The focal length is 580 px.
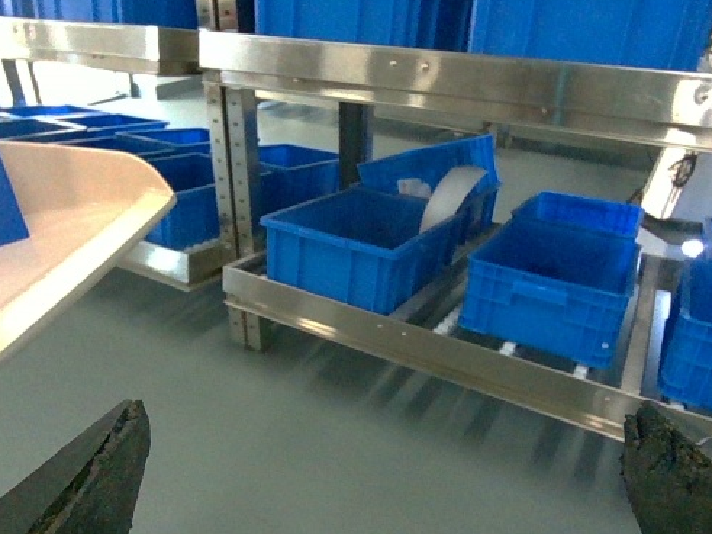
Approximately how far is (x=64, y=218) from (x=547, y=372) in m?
0.949

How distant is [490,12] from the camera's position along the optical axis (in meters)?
0.946

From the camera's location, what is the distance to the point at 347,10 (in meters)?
1.071

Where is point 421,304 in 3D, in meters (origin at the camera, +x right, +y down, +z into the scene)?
(0.147, 0.085, 1.332)

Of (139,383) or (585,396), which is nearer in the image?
(585,396)

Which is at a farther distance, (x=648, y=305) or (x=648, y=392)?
(x=648, y=305)

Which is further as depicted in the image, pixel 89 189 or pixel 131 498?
pixel 89 189

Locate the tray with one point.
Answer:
(16,273)

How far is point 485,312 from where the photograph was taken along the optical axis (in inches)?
47.69

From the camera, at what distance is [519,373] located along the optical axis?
112.5cm

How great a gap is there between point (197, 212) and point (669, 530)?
1.582 metres

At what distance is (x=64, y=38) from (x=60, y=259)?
136.2 centimetres

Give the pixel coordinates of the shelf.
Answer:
(464, 77)

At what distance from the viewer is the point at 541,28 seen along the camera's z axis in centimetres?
92.2

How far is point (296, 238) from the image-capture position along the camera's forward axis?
131.5cm

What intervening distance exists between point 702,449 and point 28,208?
365mm

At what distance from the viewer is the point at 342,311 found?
1283 mm

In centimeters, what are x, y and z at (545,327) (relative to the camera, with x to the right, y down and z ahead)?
(37.1, 11.9, 115.4)

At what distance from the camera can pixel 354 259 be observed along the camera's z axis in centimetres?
124.9
